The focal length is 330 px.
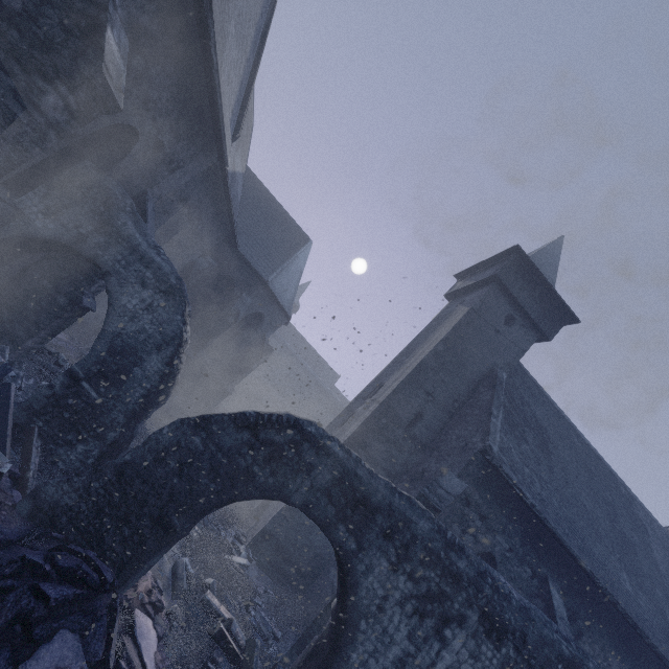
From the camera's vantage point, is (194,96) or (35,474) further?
(194,96)

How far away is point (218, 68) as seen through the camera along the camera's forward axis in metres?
6.71

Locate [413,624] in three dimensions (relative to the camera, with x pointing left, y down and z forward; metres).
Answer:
(-1.24, 4.56, 5.25)

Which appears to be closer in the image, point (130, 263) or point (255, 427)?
point (255, 427)

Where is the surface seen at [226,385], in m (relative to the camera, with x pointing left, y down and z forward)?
(5.73, 2.68, 17.70)

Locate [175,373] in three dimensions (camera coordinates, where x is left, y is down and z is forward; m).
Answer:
(3.21, 0.79, 6.73)

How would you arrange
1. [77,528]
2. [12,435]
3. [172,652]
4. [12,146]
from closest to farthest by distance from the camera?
[12,146] → [77,528] → [172,652] → [12,435]

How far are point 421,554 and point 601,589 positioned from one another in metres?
8.82

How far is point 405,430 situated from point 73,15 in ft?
41.1

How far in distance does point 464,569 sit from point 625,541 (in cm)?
1269

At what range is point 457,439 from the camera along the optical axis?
11430 millimetres

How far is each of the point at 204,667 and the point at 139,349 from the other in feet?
17.3

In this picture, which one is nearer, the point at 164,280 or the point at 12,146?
the point at 12,146

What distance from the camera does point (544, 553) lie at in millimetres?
10266

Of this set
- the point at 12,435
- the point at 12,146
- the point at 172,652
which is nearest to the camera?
the point at 12,146

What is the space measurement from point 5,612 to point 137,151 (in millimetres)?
7823

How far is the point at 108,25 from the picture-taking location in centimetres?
438

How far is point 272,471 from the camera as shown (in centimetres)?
530

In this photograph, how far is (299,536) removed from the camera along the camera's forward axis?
10867 mm

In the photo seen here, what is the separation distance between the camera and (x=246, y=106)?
9.77 meters

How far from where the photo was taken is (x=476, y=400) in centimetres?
1265

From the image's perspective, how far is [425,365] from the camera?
12.9 meters

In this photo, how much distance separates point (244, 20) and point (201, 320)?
39.6 ft
